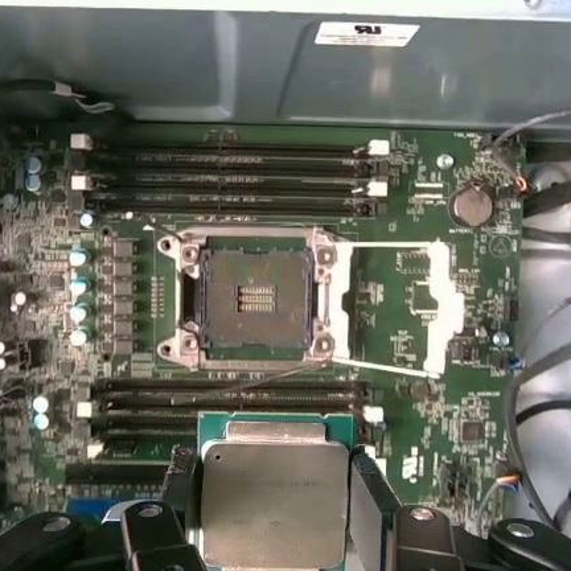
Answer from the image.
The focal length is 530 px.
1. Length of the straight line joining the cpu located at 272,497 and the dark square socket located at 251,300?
14.0 centimeters
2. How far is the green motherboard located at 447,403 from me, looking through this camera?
28.9 centimeters
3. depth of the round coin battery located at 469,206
27.4 centimeters
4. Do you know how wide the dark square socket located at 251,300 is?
5.8 centimeters
